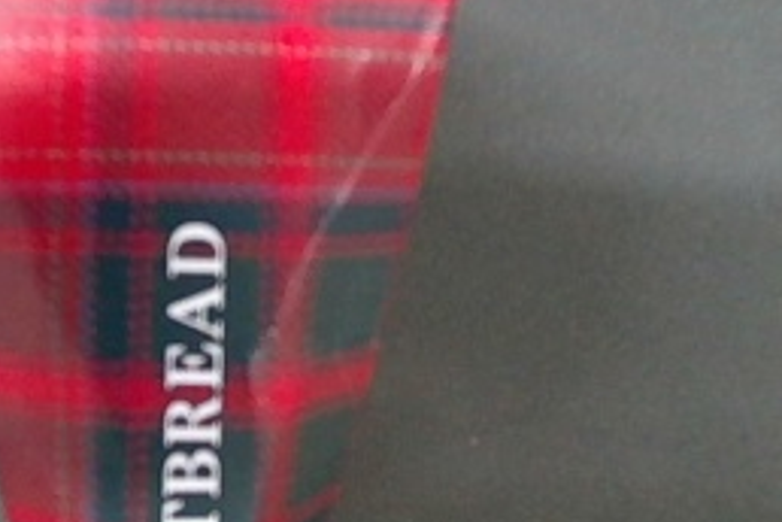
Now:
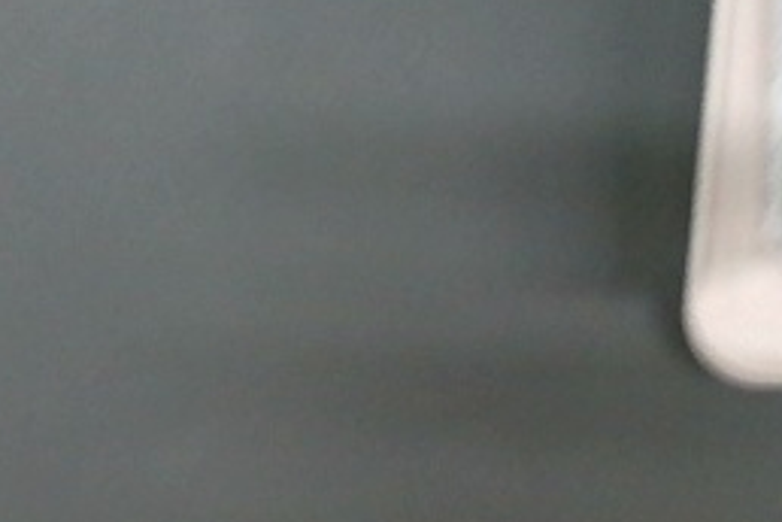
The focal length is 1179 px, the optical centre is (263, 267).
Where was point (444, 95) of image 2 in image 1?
[469, 274]
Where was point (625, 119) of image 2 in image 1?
out of view
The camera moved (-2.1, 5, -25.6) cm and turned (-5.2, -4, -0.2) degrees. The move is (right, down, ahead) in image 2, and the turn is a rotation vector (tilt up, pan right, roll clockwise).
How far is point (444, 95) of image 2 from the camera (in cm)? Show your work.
Same point in image 1: (469, 274)
Lens distortion: small
Without the rotation = (469, 274) rotated by (5.2, 4, 0.2) degrees = (556, 167)
Parallax in x = 556 - 444 = 112 px
Pixels from centre = 556 - 263 = 293 px
Depth = (focal length × move right - pixels from centre × move ahead) / parallax = (1179 × (-2.1) - 293 × (-25.6)) / 112 = (-2475.9 - (-7500.8)) / 112 = 5024.9 / 112 = 44.9 cm
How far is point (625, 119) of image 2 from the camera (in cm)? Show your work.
Same point in image 1: out of view, so can't triangulate
Depth by eye ≈ 45.7 cm
